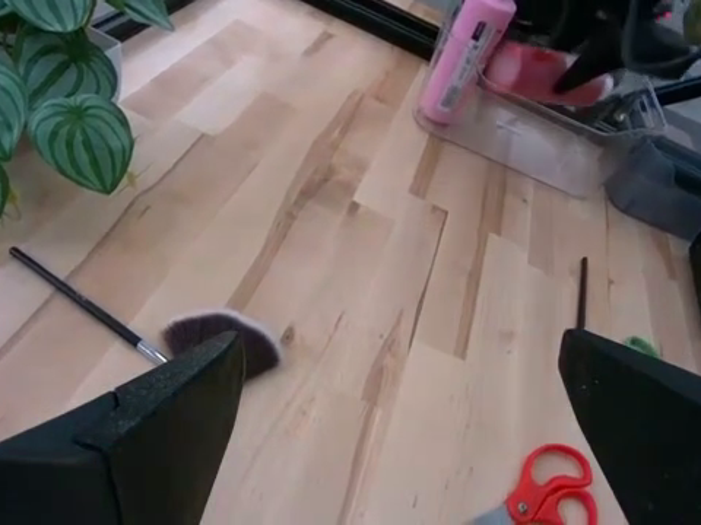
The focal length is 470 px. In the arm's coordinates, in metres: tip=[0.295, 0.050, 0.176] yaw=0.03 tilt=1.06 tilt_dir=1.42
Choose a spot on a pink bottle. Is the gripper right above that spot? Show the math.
Pink bottle: at (465, 50)
Spot straight below the gripper: (274, 519)
Gap right in the picture ~ 0.132 m
Gap up in the picture ~ 0.415 m
Picture right, in the arm's axes = (cos(yaw), sin(yaw)) = (cos(0.03), sin(0.03)) = (1.000, 0.030)
Picture up, in the arm's axes = (-sin(yaw), cos(yaw)) = (-0.030, 1.000)
Move = gap right * picture right + gap up * picture up = 0.132 * (1.000, 0.030) + 0.415 * (-0.030, 1.000) = (0.120, 0.419) m
Goal = tip + move = (0.295, 0.050) + (0.120, 0.419) = (0.415, 0.469) m
Length of the move = sqrt(0.120**2 + 0.419**2) = 0.436 m
Lined up (within 0.02 m)? 0.436 >= 0.02, so no
